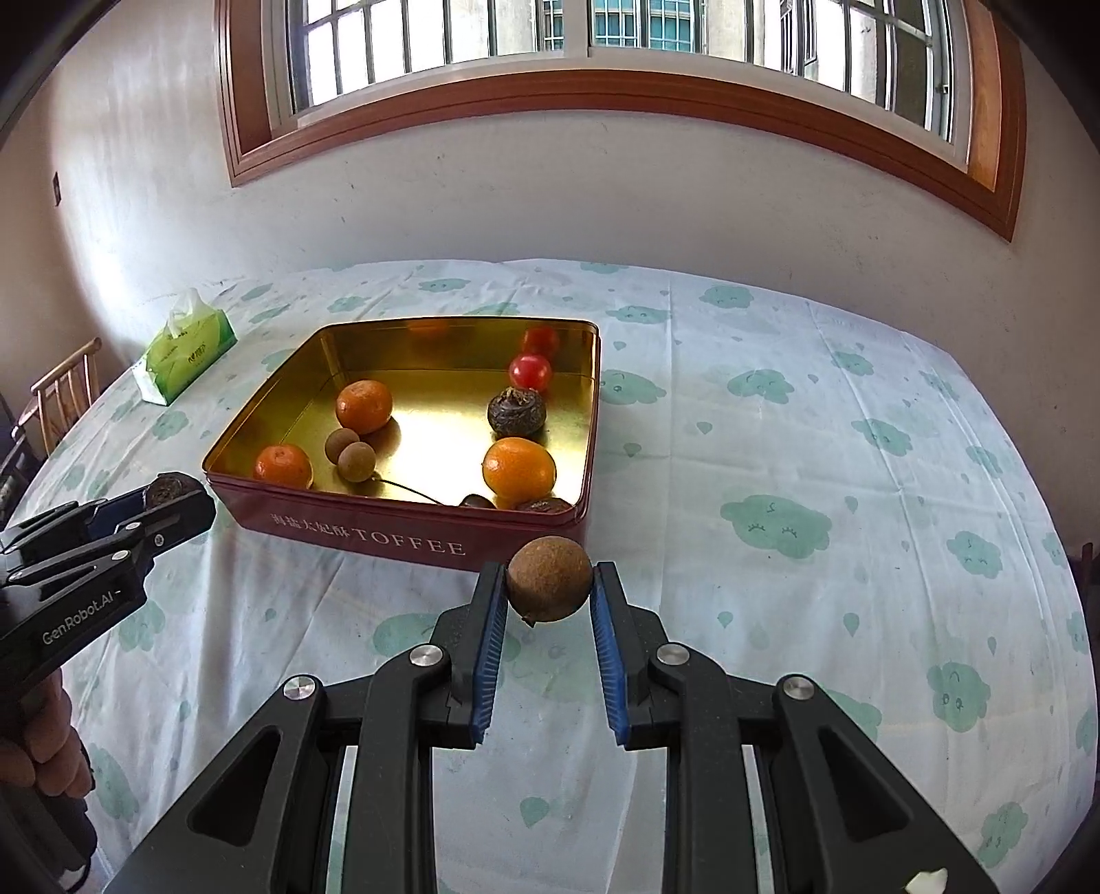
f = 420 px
versus the small orange at <517, 467>, the brown round fruit at <551, 569> in camera depth: closer
toward the brown round fruit at <551, 569>, the camera-relative depth direction for the cherry tomato at <529, 371>: closer
Toward the brown round fruit at <551, 569>, the cherry tomato at <529, 371> must move in the image in this vertical direction: down.
